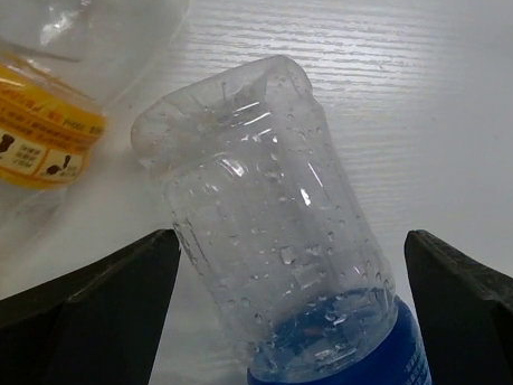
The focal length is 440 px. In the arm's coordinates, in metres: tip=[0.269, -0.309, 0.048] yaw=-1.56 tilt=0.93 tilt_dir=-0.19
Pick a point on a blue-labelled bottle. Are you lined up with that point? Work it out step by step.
Blue-labelled bottle: pixel (273, 228)
Spot straight below the gripper: (277, 233)
Error right in the image ≈ -0.001 m
Error up in the image ≈ 0.002 m
Image right, in the arm's axes = (cos(yaw), sin(yaw)) = (cos(-1.56), sin(-1.56)) = (0.011, -1.000)
Image up, in the arm's axes = (-sin(yaw), cos(yaw)) = (1.000, 0.011)
Move = error right × image right + error up × image up = -0.001 × (0.011, -1.000) + 0.002 × (1.000, 0.011) = (0.002, 0.001) m
Goal = tip + move = (0.269, -0.309) + (0.002, 0.001) = (0.271, -0.308) m
Length of the move = √(0.002² + 0.001²) = 0.002 m
Lined up (within 0.02 m)? 0.002 < 0.02, so yes
